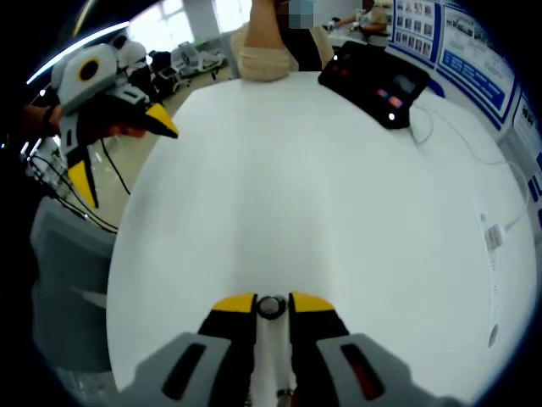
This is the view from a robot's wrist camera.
<question>What's the 3D distance pixel (227, 76) to pixel (146, 236), in centimetres? Digits only.</question>
<answer>329.9</answer>
<question>If you measured straight from pixel (221, 225) to pixel (166, 157) with a ruler, what would you get, in centimetres? Digits only.</question>
<answer>18.6</answer>
<question>Say the depth of pixel (146, 236). Report lengths in centimetres. Digits only.</question>
<answer>18.7</answer>
<question>Who's closer to the camera, pixel (239, 287) or pixel (227, 76)?</question>
<answer>pixel (239, 287)</answer>
<question>What is the depth value of pixel (178, 70), in centimetres? Digits only.</question>
<answer>222.4</answer>
<question>At what distance from the camera does pixel (166, 157) appear, in centimetres? Digits only.</question>
<answer>25.9</answer>
